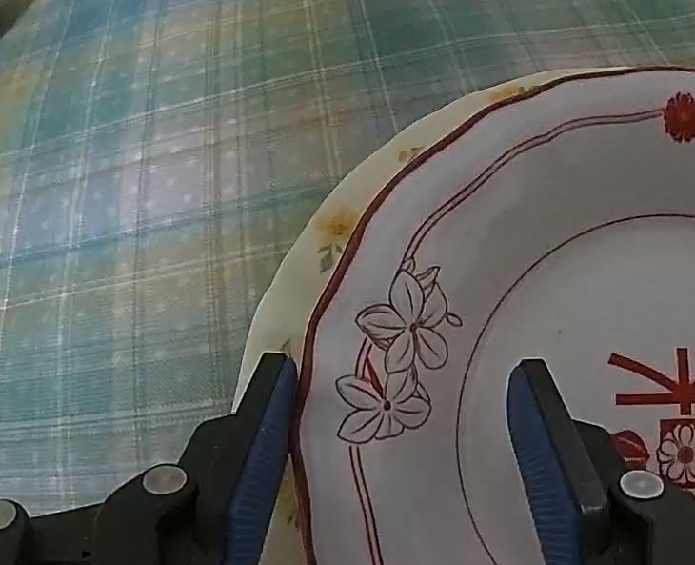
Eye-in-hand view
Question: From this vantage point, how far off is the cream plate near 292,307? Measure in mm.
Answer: 141 mm

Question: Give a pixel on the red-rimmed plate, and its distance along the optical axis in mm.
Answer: 635,278, 139 mm

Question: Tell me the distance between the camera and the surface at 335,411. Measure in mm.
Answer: 117 mm

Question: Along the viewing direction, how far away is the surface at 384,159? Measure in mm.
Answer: 154 mm

